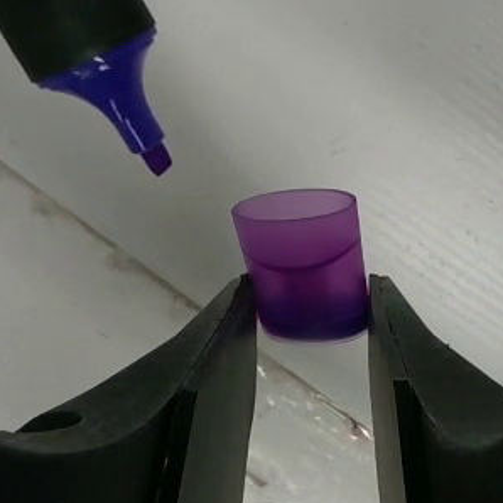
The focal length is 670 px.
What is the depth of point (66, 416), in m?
0.076
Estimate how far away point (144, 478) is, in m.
0.059
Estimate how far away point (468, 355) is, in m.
0.278
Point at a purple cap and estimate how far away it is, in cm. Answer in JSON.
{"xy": [297, 235], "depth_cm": 13.2}
